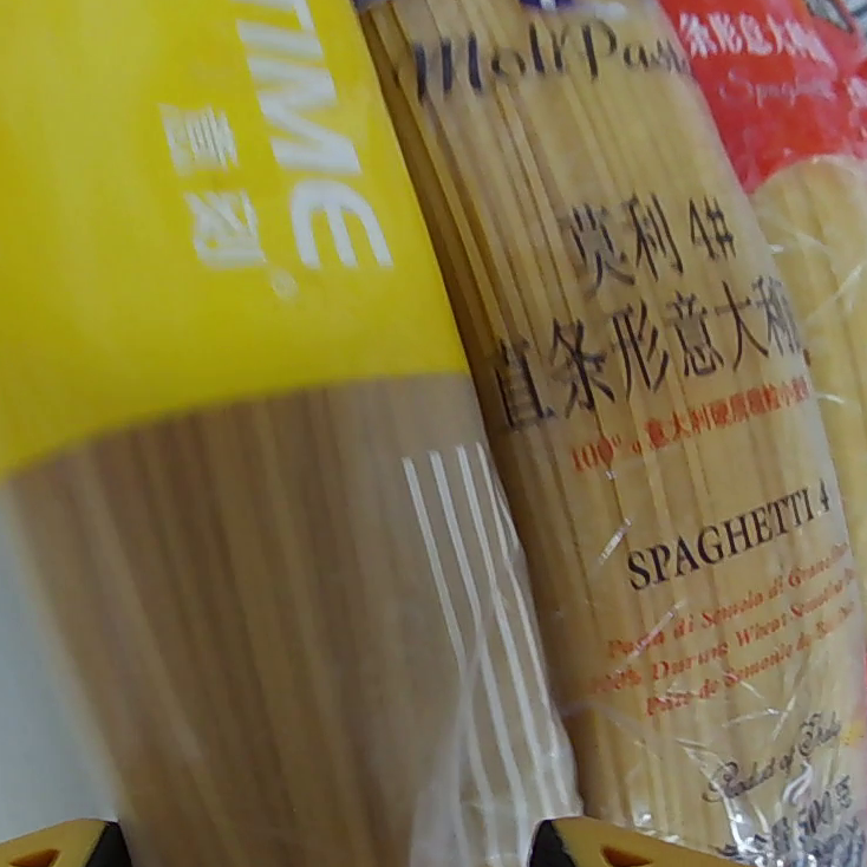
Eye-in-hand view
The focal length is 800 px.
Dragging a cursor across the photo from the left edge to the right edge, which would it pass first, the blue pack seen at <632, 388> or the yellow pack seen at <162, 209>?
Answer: The yellow pack.
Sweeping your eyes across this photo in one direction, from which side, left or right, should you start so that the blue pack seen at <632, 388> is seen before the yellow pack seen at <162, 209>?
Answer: Right.
